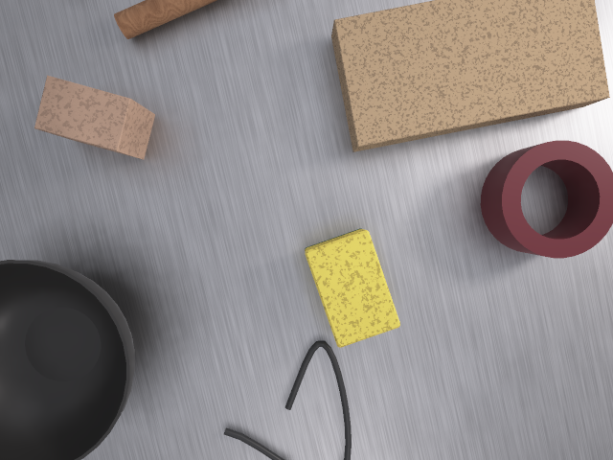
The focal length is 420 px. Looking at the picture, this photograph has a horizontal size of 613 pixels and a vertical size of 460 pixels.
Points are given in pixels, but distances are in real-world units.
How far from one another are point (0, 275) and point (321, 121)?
35.0cm

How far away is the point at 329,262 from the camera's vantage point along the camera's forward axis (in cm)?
41.1

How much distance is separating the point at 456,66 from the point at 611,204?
0.20m

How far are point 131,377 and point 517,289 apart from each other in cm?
40.0

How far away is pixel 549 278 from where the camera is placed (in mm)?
455

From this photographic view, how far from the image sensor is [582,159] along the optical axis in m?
0.40

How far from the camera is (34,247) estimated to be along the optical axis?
17.62 inches

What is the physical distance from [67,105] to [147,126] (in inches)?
2.87

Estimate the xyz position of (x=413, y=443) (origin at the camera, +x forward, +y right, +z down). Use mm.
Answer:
(462, 117, 233)

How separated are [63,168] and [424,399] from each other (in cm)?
45.8

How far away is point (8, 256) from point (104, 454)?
237 millimetres

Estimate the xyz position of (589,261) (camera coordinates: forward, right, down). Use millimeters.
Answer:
(455, 305, 34)

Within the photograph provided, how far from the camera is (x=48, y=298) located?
44.3cm

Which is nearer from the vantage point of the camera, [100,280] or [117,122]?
[117,122]

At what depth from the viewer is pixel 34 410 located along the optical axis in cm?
43.8

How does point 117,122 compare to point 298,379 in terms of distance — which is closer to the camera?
point 117,122

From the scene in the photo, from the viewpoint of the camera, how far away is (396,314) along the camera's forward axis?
0.41 m

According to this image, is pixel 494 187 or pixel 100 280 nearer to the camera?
pixel 494 187

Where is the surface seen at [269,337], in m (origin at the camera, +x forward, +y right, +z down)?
(0.455, -0.040, 0.116)

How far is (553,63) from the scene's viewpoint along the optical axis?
0.40 meters

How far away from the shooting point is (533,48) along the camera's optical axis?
0.40 metres
